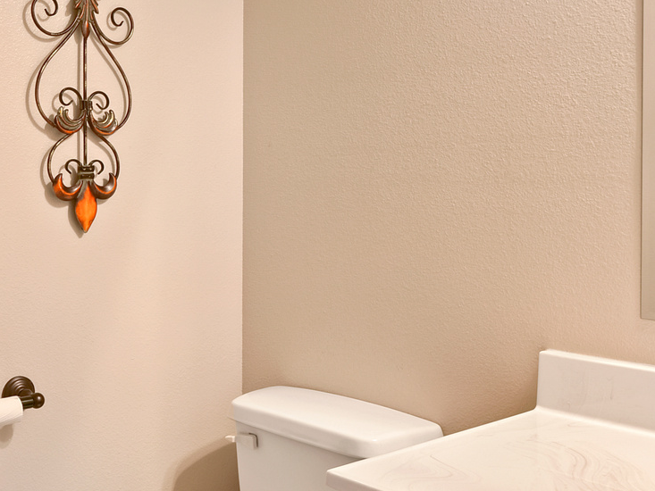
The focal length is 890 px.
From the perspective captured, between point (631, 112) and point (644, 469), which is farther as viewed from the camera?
point (631, 112)

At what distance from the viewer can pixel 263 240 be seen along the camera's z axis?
2.11 m

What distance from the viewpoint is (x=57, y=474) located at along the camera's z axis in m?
1.78

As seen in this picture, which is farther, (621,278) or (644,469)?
(621,278)

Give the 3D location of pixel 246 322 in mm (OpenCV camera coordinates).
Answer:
(-207, 192, 2156)

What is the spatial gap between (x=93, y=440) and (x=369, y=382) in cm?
61

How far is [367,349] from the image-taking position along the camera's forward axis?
1885 millimetres

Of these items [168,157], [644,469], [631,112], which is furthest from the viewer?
[168,157]

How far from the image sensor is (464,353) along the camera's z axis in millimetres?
1728

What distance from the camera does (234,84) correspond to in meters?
2.13

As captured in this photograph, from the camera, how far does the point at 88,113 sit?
1818 mm

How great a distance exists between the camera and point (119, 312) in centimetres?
190

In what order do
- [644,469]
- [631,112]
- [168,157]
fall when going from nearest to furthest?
[644,469] < [631,112] < [168,157]

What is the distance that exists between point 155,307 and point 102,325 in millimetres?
145

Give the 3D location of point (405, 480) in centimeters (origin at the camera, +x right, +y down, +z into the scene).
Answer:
(10, 31, 117)

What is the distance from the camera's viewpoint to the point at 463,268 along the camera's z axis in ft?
5.65

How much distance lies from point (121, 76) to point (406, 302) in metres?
0.77

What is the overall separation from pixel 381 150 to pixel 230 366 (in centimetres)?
66

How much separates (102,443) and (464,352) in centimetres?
79

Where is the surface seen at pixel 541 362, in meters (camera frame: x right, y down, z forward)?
(0.36, 0.21, 1.58)

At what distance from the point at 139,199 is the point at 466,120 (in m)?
0.71

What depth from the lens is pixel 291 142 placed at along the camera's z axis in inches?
80.2
